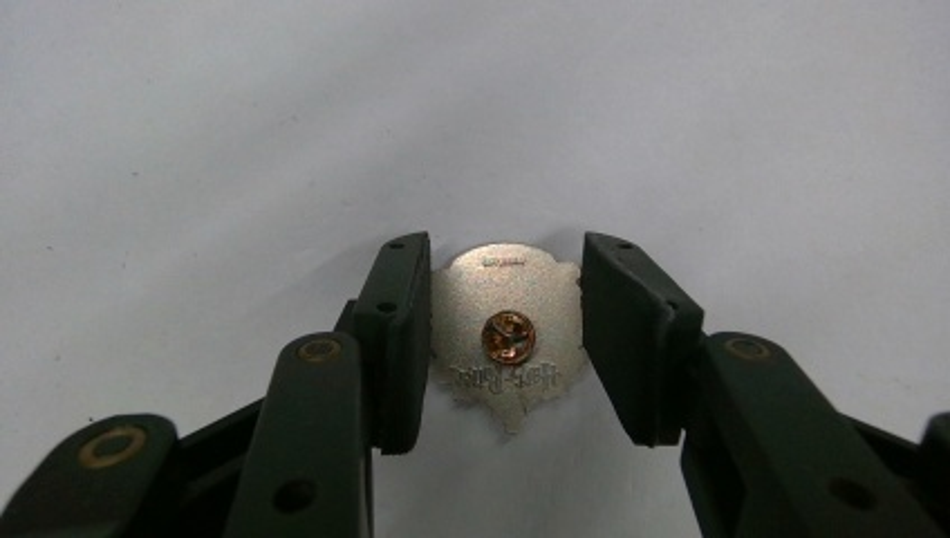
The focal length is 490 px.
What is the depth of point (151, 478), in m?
0.053
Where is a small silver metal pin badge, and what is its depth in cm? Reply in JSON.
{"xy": [480, 294], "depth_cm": 9.7}
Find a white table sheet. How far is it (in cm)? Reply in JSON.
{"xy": [469, 110], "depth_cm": 11.5}
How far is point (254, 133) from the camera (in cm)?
11.4
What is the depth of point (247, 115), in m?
0.114
